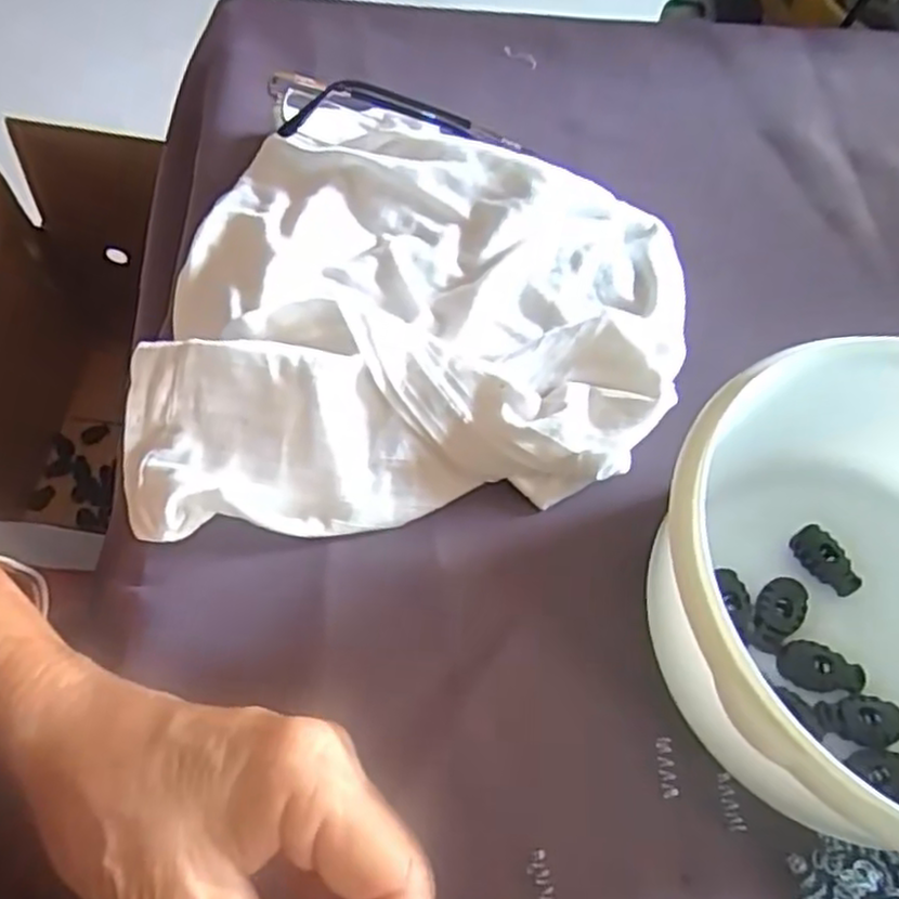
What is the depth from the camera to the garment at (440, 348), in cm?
32.3
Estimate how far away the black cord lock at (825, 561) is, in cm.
29.3
